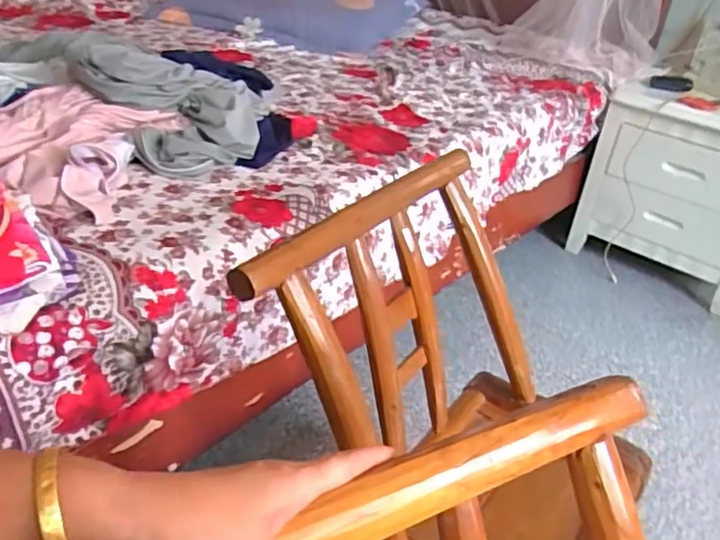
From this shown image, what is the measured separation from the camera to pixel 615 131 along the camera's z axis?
59.49 inches

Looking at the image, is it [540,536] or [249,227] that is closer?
[540,536]

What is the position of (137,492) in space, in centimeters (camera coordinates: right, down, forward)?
(-10.0, 10.1, 27.4)

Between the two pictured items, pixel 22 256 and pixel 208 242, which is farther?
pixel 208 242

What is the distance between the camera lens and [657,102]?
143.9cm

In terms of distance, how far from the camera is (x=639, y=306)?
150.8 centimetres

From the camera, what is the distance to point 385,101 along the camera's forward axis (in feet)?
4.29

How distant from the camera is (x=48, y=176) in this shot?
0.78m

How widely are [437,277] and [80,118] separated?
72.5cm

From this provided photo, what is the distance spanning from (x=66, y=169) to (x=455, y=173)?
0.50 m

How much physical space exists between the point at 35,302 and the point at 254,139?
46.1 centimetres

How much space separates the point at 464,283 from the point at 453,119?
1.410 feet

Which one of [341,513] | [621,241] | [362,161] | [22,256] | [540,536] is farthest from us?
[621,241]

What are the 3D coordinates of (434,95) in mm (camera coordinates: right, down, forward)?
(171, -401, 1392)

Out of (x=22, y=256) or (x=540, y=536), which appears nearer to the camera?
(x=22, y=256)

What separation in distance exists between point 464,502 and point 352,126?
0.93 m

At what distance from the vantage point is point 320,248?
56.9cm

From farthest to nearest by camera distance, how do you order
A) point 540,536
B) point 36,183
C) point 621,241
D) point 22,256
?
1. point 621,241
2. point 36,183
3. point 540,536
4. point 22,256

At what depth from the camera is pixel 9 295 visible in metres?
0.61

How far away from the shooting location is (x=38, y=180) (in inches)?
30.54

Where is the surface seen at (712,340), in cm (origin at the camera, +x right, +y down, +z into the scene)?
(84.0, 16.7, 142.5)

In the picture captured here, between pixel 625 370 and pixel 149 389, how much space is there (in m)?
1.04

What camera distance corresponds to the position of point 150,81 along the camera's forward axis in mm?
934
